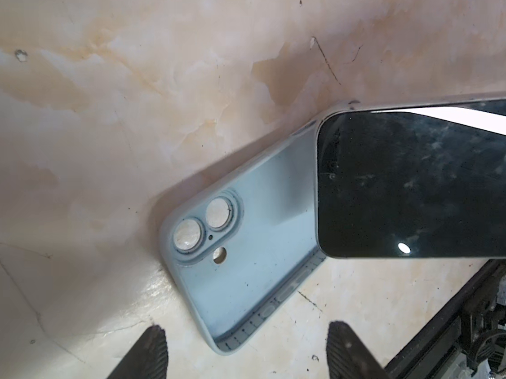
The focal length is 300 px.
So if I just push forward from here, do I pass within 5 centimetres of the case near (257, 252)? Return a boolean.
True
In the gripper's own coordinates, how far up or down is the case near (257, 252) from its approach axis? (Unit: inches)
It's 0.8 inches down.
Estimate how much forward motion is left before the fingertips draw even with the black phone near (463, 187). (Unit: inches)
1.9 inches along the approach axis.
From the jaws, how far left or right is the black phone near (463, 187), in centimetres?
9.2 centimetres to the right, approximately.
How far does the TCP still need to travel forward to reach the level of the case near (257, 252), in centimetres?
It's 6.6 centimetres.
